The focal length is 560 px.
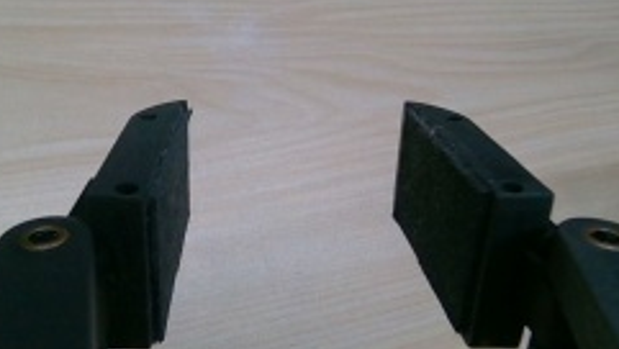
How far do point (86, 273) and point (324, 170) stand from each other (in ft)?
0.512

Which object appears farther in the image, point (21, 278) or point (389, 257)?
point (389, 257)

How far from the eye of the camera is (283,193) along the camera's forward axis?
20.3 cm

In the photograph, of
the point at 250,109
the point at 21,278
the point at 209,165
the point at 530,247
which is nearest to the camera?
the point at 21,278

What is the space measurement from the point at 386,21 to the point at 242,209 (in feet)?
0.486

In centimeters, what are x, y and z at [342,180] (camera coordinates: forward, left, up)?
(21.7, -1.2, -0.2)

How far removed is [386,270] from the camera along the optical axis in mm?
199

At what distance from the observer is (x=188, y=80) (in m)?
0.220

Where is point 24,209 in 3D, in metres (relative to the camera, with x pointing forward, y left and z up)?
(0.165, 0.088, -0.011)

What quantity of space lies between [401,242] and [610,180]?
12.5 centimetres

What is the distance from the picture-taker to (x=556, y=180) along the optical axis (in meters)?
0.259

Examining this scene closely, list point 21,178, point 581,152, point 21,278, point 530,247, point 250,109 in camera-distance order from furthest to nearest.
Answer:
point 581,152
point 250,109
point 21,178
point 530,247
point 21,278

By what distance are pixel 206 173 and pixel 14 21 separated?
0.329 ft

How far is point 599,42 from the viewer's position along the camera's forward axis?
1.159ft

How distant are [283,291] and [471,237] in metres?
0.105

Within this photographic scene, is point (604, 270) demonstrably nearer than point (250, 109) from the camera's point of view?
Yes

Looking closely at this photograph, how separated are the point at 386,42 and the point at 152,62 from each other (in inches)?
4.72

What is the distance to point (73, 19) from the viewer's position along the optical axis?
0.715ft

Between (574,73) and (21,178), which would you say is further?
(574,73)

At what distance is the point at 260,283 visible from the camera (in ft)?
0.588

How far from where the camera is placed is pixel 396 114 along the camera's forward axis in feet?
0.820

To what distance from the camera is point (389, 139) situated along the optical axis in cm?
23.8

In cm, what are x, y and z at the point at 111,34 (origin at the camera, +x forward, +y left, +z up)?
(22.0, 8.2, 5.8)
